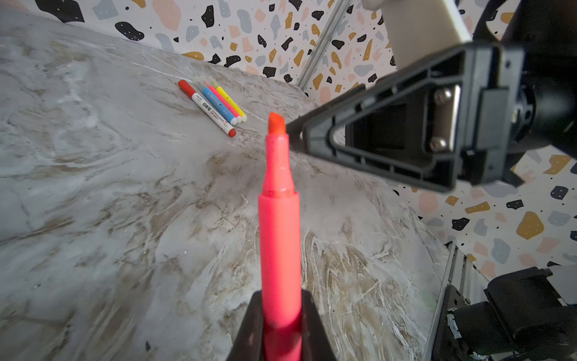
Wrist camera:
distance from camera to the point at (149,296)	18.0 cm
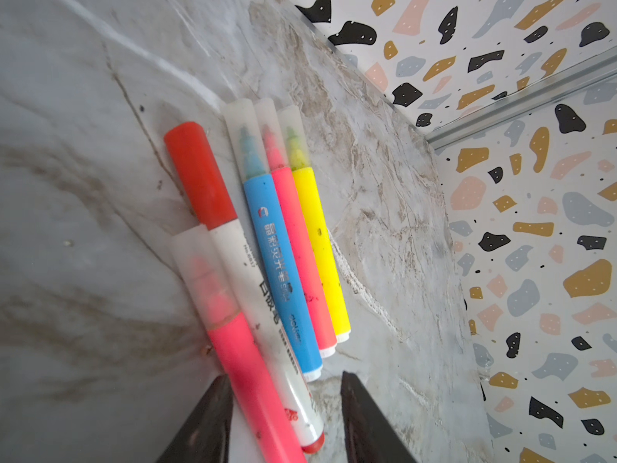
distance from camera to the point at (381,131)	30.8 cm
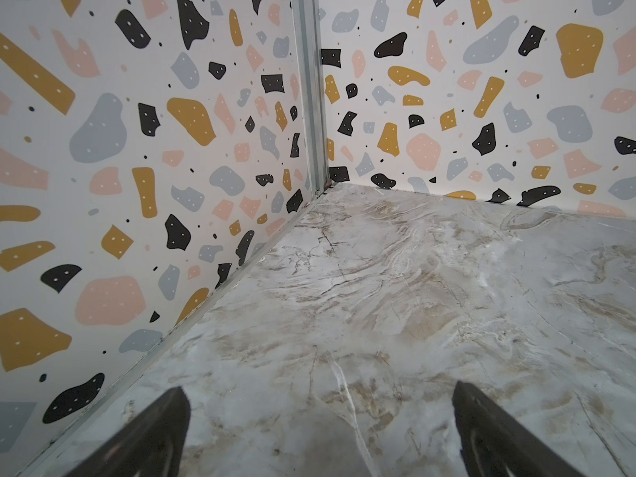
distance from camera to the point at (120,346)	28.6 cm
